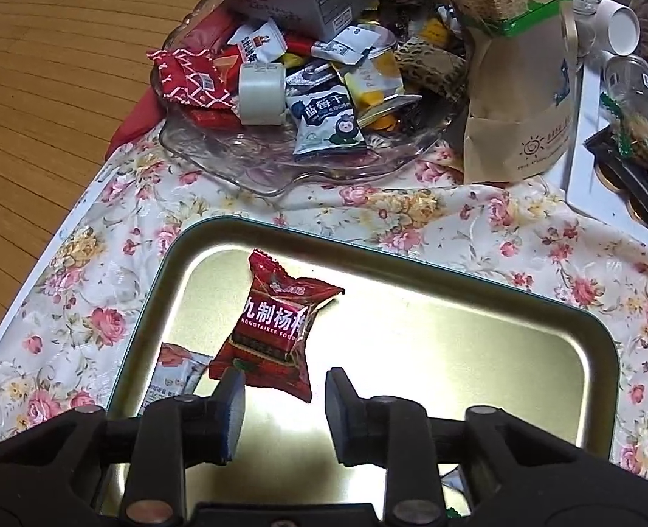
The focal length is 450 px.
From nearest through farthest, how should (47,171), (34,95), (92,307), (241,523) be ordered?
(241,523) → (92,307) → (47,171) → (34,95)

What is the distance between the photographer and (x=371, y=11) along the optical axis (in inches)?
14.75

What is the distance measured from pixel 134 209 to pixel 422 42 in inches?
10.34

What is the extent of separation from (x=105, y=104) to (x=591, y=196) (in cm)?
77.8

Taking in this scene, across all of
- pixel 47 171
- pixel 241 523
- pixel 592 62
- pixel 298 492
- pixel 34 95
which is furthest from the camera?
pixel 34 95

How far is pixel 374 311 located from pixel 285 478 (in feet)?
0.385

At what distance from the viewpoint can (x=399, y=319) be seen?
0.938 ft

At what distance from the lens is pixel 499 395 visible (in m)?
0.268

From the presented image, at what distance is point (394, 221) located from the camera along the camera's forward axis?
0.982 feet

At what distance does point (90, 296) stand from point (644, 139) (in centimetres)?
44.1

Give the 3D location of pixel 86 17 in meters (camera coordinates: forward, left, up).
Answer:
(0.847, 0.544, 0.585)

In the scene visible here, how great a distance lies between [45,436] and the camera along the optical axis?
75 millimetres

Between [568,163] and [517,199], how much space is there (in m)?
0.081

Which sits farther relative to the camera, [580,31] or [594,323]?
[580,31]

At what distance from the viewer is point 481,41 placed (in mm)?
249

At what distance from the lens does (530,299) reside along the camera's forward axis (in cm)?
27.0

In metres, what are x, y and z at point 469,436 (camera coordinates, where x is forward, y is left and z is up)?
(0.089, -0.032, -0.037)

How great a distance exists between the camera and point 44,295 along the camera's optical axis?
26.7 centimetres

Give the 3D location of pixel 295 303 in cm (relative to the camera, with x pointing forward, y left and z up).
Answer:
(25.2, 1.6, -2.2)

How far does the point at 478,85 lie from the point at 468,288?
0.431 ft

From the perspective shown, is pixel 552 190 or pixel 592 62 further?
pixel 592 62

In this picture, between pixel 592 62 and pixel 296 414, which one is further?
pixel 592 62

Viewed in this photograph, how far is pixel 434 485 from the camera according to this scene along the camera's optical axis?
0.067 meters
